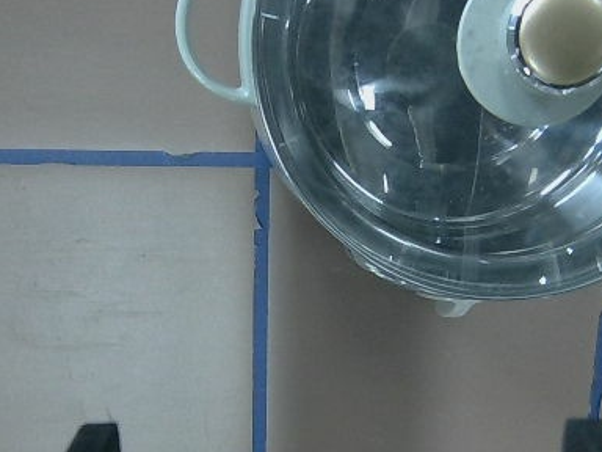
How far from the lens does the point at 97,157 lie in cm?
47.5

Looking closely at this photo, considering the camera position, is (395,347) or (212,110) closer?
(212,110)

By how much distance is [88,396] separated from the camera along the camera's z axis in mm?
504

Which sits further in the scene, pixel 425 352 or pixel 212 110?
pixel 425 352

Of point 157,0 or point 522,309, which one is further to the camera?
point 522,309

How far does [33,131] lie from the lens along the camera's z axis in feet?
1.545

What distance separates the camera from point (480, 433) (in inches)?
20.58

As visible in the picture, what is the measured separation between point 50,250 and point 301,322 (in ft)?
0.574

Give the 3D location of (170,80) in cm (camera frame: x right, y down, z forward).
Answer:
(-8.3, -9.2, 47.0)

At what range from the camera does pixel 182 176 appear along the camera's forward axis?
481 mm

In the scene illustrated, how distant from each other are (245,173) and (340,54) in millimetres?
127

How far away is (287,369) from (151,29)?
242 millimetres

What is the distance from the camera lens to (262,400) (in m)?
0.510

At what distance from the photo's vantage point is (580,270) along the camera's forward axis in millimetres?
360

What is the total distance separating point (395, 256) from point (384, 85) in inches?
3.87

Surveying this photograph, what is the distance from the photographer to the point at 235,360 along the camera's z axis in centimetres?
50.4

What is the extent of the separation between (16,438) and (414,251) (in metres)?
0.324

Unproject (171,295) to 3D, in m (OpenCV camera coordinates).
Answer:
(-0.088, 0.047, 0.494)

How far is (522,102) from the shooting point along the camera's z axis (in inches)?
11.95

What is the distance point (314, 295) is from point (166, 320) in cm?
10.2

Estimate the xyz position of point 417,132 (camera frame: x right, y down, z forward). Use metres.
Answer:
(0.063, -0.050, 0.402)
